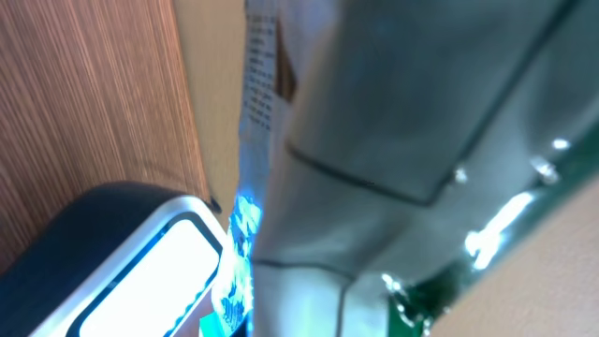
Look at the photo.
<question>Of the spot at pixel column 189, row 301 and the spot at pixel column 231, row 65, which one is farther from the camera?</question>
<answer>I think the spot at pixel column 231, row 65.</answer>
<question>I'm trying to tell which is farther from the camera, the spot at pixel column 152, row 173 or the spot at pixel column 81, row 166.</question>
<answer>The spot at pixel column 152, row 173 lies farther out.</answer>
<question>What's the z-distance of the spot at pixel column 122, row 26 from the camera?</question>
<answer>22.3 centimeters, roughly.</answer>
